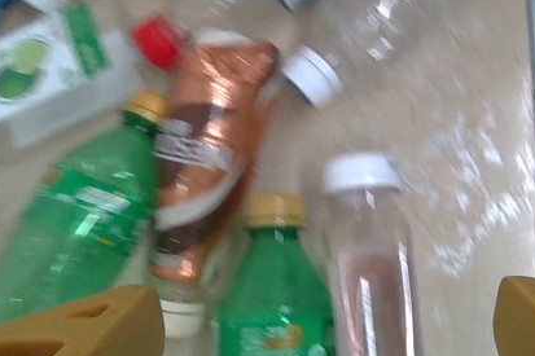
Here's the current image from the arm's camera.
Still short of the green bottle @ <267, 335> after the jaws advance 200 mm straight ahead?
no

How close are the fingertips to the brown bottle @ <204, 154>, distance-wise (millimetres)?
The gap is 177 mm.

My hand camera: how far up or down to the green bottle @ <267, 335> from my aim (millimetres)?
Looks like 116 mm down.

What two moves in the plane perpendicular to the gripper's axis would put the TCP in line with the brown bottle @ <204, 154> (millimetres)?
It's 62 mm left and 59 mm down in the gripper's frame.

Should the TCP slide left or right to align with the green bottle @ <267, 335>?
Hmm, left.

